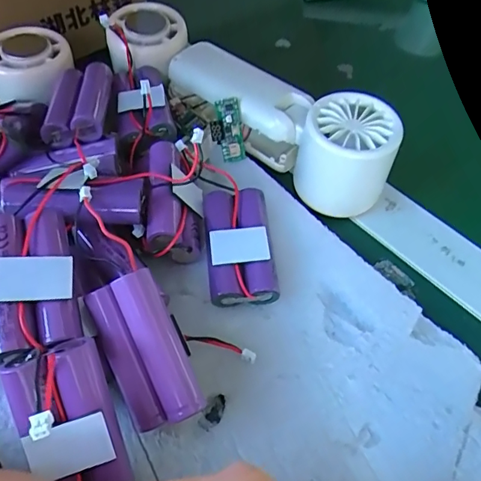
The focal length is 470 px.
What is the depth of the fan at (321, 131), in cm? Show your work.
Endpoints: (167, 71), (398, 148)
Real size ≈ 15.6 cm
Size in pixels = sqrt((398 - 167)^2 + (148 - 71)^2) = 243 px
Distance = focal length * real size / size in pixels = 470 * 15.6 / 243 = 30.2 cm
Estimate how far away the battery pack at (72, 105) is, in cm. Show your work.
Endpoints: (106, 64), (45, 143)
Real size ≈ 6.2 cm
Size in pixels = sqrt((106 - 45)^2 + (143 - 64)^2) = 100 px
Distance = focal length * real size / size in pixels = 470 * 6.2 / 100 = 29.1 cm
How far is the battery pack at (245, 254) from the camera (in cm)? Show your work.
Endpoints: (245, 188), (255, 304)
Real size ≈ 6.4 cm
Size in pixels = sqrt((255 - 245)^2 + (304 - 188)^2) = 116 px
Distance = focal length * real size / size in pixels = 470 * 6.4 / 116 = 25.9 cm
